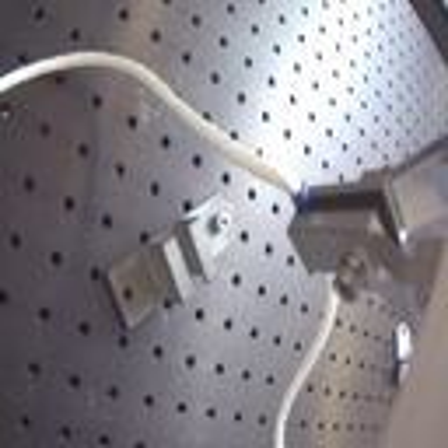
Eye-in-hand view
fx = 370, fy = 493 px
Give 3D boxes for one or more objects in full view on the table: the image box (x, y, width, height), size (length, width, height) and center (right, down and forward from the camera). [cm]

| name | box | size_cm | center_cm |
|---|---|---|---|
| metal bracket | [108, 196, 126, 133] | [9.3, 3.0, 2.9] | [-2.2, 1.3, 22.1] |

